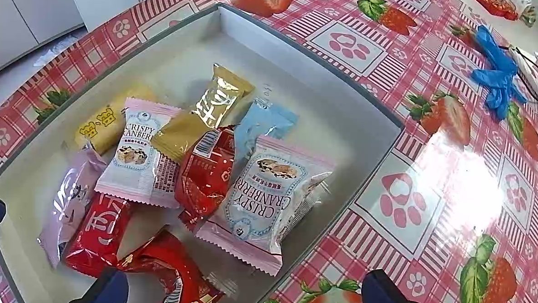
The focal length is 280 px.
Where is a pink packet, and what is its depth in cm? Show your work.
Location: (279, 176)
Endpoints: (235, 255), (293, 147)
Span in pixels = sqrt((293 - 235)**2 + (255 - 147)**2) = 123 px
Real span ~ 7.6 cm
Distance = focal length * real span / span in pixels = 280 * 7.6 / 123 = 17.3 cm
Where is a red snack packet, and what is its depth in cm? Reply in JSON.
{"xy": [190, 298], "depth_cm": 14.6}
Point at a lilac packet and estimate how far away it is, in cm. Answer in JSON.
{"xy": [71, 201], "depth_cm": 16.8}
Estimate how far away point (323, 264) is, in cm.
18.1
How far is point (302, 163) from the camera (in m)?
0.167
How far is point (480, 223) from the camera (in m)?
0.189
